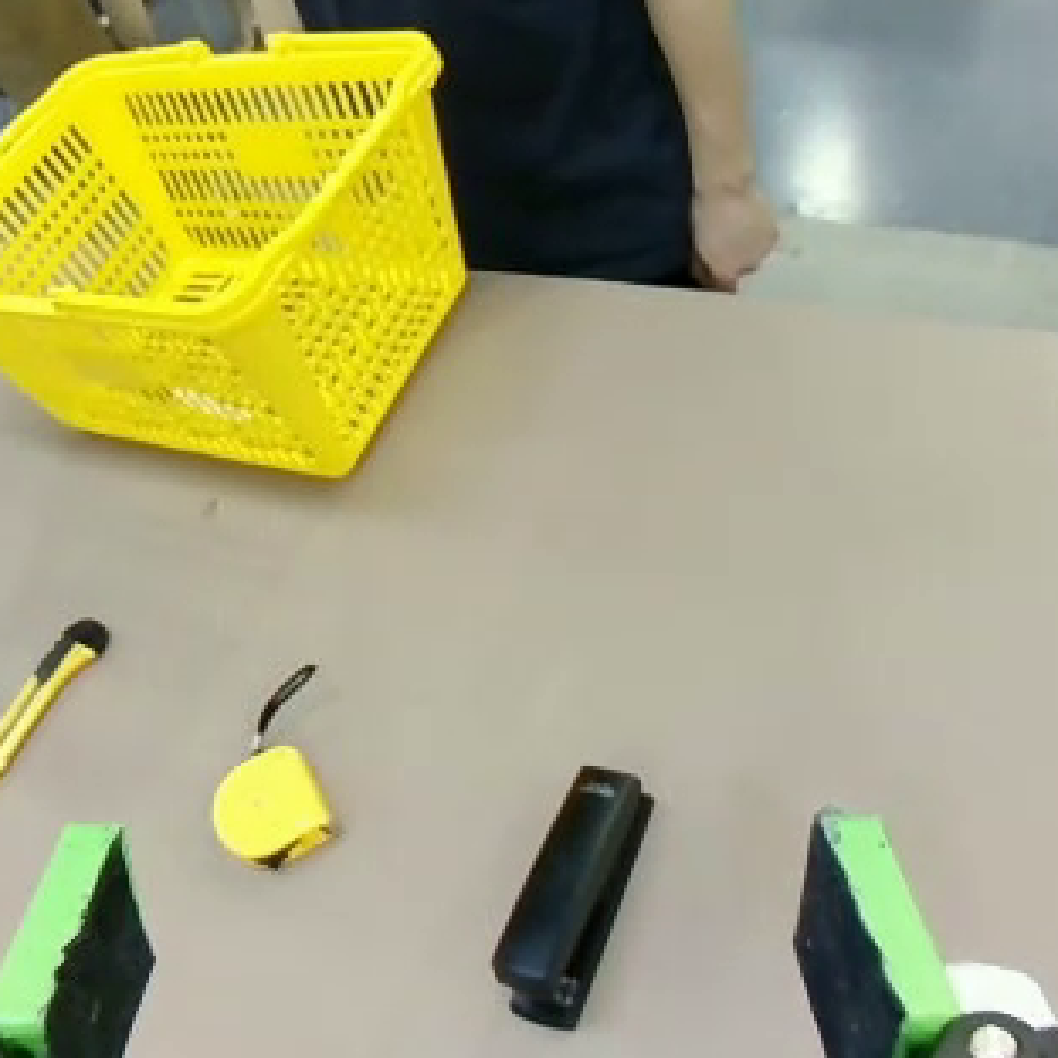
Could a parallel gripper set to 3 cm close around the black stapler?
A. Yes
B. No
B.
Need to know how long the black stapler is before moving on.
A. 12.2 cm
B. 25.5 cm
A.
